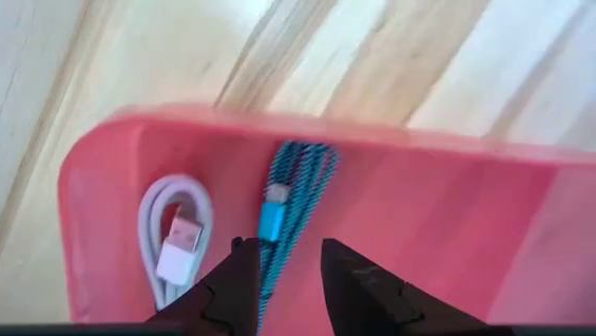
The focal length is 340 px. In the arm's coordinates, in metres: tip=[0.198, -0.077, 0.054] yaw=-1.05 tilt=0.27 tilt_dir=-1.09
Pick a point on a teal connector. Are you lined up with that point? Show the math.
Teal connector: pixel (271, 209)
Where the gripper would land: (257, 203)
Offset right in the picture: about 0.005 m
Offset up in the picture: about -0.003 m
Picture right, in the arm's axes = (cos(yaw), sin(yaw)) = (cos(-1.05), sin(-1.05)) = (0.498, -0.867)
Picture up, in the arm's axes = (-sin(yaw), cos(yaw)) = (0.867, 0.498)
Move = offset right * picture right + offset up * picture up = 0.005 * (0.498, -0.867) + (-0.003) * (0.867, 0.498) = (0.000, -0.006) m
Goal = tip + move = (0.198, -0.077) + (0.000, -0.006) = (0.198, -0.083) m
Distance to move = sqrt(0.000^2 + (-0.006)^2) = 0.006 m
Lined up (within 0.02 m)? 0.006 < 0.02, so yes
